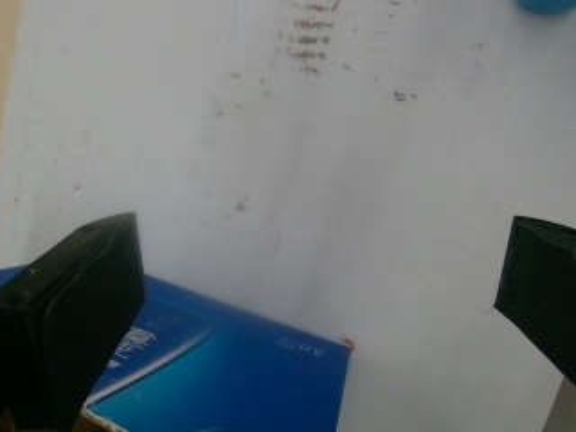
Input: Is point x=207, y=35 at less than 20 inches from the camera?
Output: Yep.
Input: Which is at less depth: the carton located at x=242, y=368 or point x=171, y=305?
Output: carton located at x=242, y=368
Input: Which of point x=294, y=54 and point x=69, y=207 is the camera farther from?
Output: point x=69, y=207
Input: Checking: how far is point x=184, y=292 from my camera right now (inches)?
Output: 12.5
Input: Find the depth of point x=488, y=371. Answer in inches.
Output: 11.0
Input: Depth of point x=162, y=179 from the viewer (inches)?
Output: 12.7
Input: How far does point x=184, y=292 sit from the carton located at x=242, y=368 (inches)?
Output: 4.3
